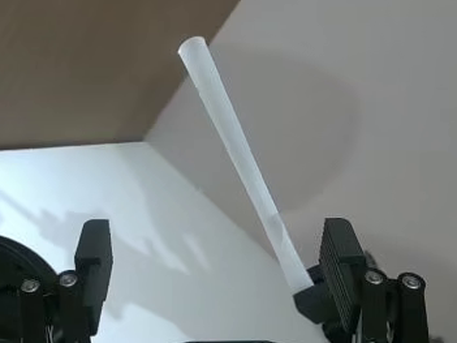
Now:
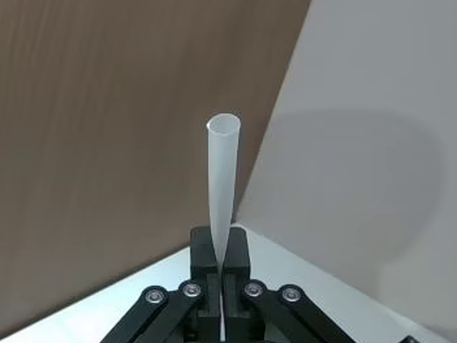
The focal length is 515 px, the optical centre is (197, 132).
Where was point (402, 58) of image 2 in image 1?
[350, 20]
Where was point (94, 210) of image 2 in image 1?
[13, 57]
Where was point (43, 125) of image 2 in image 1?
out of view
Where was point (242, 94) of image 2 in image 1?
[191, 5]
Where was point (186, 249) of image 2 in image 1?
[89, 147]
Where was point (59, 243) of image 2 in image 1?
out of view
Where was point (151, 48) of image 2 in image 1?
out of view
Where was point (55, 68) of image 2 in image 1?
out of view
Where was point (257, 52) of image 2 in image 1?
out of view
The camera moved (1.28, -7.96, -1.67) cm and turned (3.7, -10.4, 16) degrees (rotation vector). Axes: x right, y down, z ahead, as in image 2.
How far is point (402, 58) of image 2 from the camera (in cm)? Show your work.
Match in image 1: (350, 20)
Lens distortion: small
With the camera's turn undone = (350, 20) rotated by (-3.7, 10.4, -16) degrees = (419, -5)
Disparity in y = -5 - 58 = -63 px
Pixels from centre = -5 - 132 = -137 px
Depth = (focal length * move down - pixels from centre * move ahead) / disparity = (515 * (-7.96) - (-137) * (-1.67)) / (-63) = (-4099.4 - 228.79) / (-63) = -4328.19 / (-63) = 68.7 cm
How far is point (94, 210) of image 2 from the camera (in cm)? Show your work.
Match in image 1: (13, 57)
Lens distortion: small
With the camera's turn undone = (13, 57) rotated by (-3.7, 10.4, -16) degrees = (104, 131)
Disparity in y = 131 - 210 = -79 px
Pixels from centre = 131 - 132 = -1 px
Depth = (focal length * move down - pixels from centre * move ahead) / disparity = (515 * (-7.96) - (-1) * (-1.67)) / (-79) = (-4099.4 - 1.67) / (-79) = -4101.07 / (-79) = 51.9 cm
